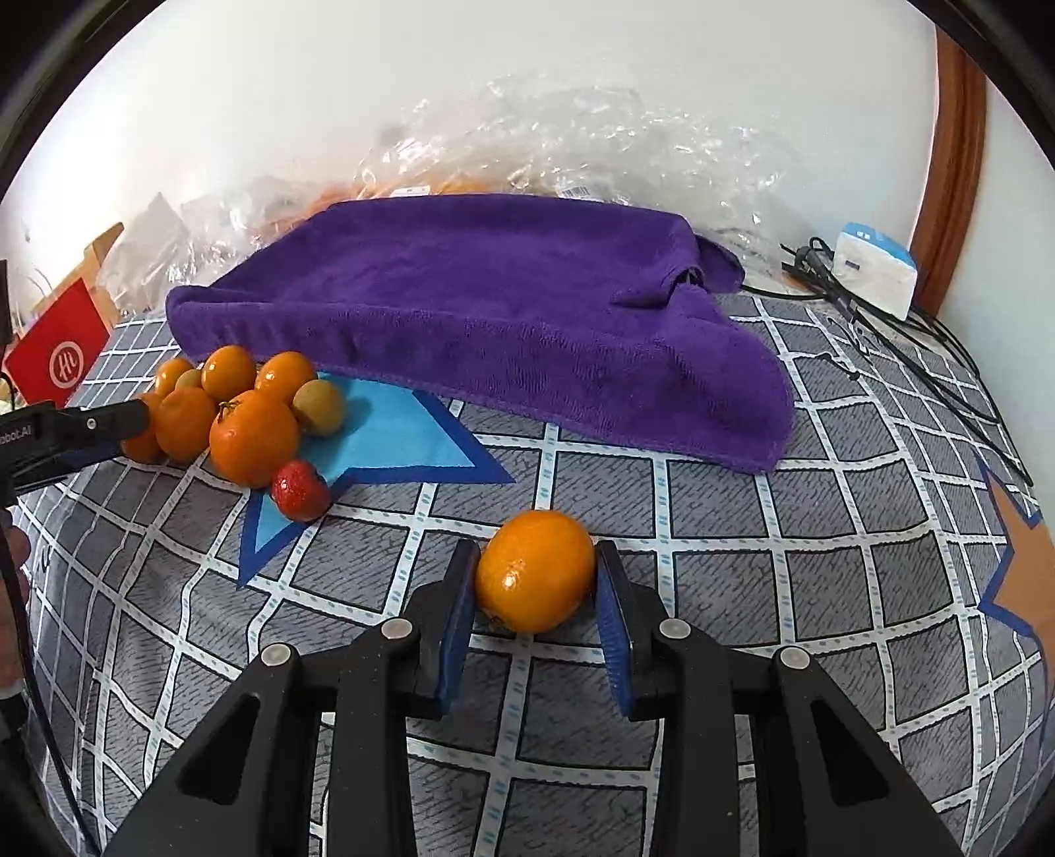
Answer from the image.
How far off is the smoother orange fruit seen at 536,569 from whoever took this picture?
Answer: Roughly 9.7 centimetres
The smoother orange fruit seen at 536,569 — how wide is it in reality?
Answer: Roughly 2.9 centimetres
